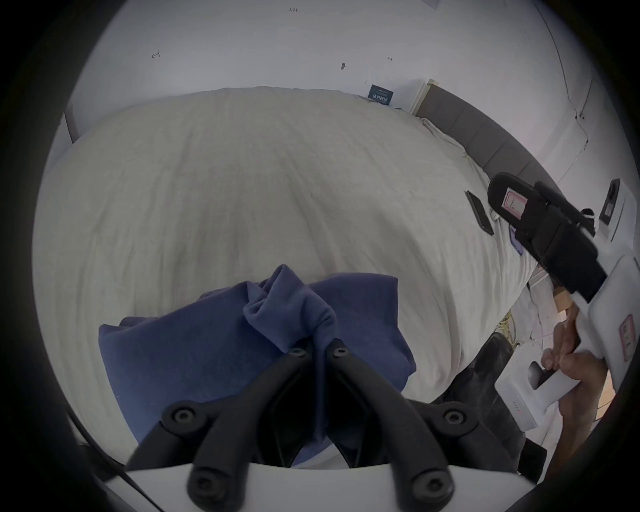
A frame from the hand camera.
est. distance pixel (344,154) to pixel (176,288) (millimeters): 369
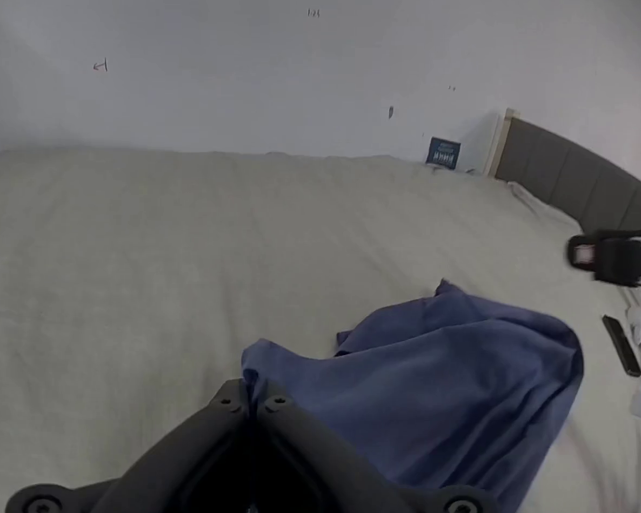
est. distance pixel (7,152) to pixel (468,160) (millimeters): 1808
